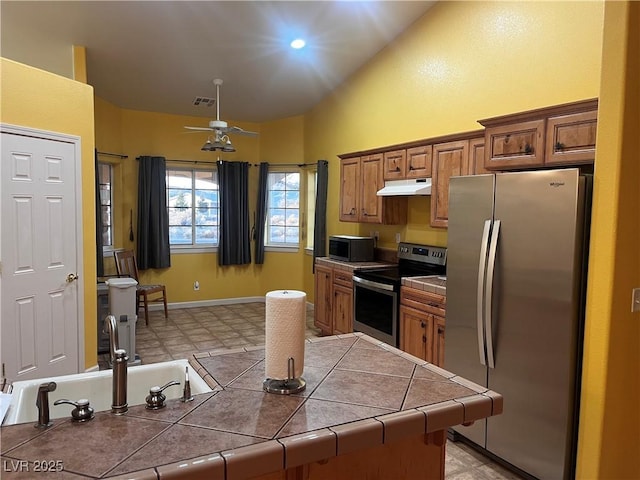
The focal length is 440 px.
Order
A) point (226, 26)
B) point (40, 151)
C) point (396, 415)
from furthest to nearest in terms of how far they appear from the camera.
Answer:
point (226, 26) > point (40, 151) > point (396, 415)

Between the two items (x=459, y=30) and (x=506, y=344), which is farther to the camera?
(x=459, y=30)

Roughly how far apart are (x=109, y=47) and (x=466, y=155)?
3.58m

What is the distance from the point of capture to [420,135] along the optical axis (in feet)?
14.8

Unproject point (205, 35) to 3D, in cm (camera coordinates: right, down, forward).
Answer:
(-112, -200, 433)

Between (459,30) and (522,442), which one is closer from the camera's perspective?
(522,442)

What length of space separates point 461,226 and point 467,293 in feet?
1.44

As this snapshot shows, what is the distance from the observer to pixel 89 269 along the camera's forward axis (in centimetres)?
400

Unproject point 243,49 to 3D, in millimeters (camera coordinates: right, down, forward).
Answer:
(-811, -2021, 4703)

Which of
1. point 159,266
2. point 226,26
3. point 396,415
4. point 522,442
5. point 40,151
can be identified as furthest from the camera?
point 159,266

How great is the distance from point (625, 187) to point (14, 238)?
3.92 metres

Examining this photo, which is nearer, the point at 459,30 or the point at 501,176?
the point at 501,176

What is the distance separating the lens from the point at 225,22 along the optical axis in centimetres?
412

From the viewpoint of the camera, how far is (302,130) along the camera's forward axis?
6.94 metres

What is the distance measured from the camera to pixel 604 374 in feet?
7.00

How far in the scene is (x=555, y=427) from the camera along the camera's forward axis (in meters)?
2.39

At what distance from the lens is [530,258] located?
8.16 ft

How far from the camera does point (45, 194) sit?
3.53 meters

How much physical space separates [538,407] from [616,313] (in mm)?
708

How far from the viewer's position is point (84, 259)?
3.94m

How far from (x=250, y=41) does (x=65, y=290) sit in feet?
9.72

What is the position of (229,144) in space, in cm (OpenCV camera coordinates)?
(-102, -107, 498)

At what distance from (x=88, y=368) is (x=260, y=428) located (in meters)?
3.47
